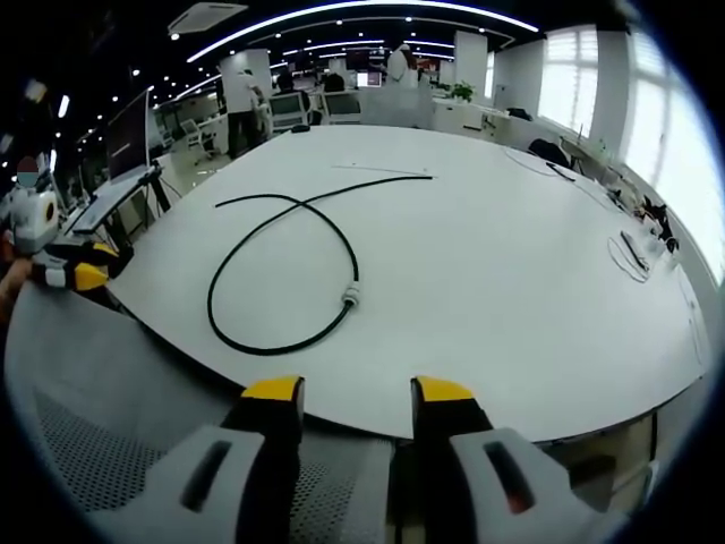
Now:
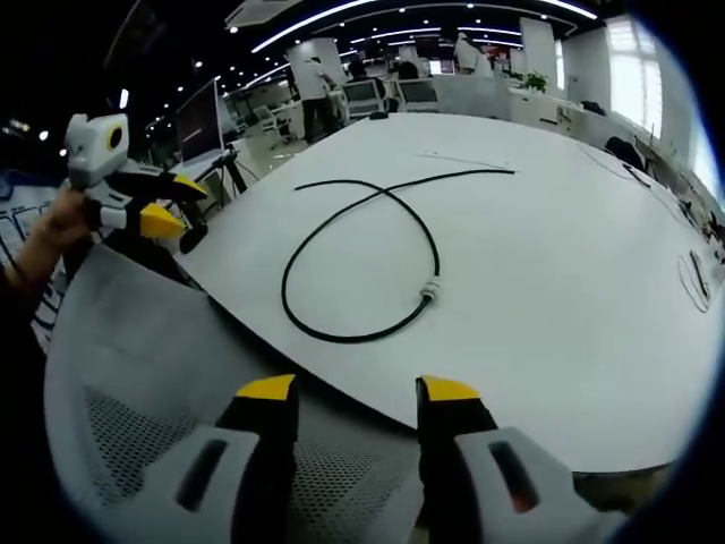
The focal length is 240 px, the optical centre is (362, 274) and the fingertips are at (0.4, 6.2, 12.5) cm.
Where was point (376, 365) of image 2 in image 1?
[307, 373]
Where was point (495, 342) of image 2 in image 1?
[421, 338]
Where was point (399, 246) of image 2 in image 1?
[319, 256]
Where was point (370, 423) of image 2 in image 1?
[312, 429]
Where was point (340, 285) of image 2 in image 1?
[263, 298]
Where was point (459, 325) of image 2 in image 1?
[383, 326]
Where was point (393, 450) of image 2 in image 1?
[340, 453]
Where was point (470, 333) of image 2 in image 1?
[395, 332]
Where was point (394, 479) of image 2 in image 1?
[349, 483]
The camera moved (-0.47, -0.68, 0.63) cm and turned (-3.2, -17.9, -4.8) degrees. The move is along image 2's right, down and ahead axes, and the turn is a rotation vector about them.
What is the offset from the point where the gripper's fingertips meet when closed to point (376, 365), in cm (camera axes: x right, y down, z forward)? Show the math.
Same point in image 1: (307, 373)
Lens distortion: too large to triangulate
Depth by eye ≈ 23.7 cm
Right of the camera ≈ 1.5 cm
Down from the camera ≈ 9.4 cm
From the fingertips = (right, down, depth) − fingertips = (1.5, 9.4, 23.7) − (0.4, 6.2, 12.5) = (1.1, 3.2, 11.2) cm
If I closed now, would that point be between the fingertips? no
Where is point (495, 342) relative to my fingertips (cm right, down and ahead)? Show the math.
Same point in image 1: (421, 338)
Lens distortion: too large to triangulate
Depth by eye ≈ 22.2 cm
Right of the camera ≈ 14.4 cm
Down from the camera ≈ 7.3 cm
From the fingertips = (right, down, depth) − fingertips = (14.4, 7.3, 22.2) − (0.4, 6.2, 12.5) = (14.0, 1.1, 9.7) cm
If I closed now, would that point be between the fingertips? no
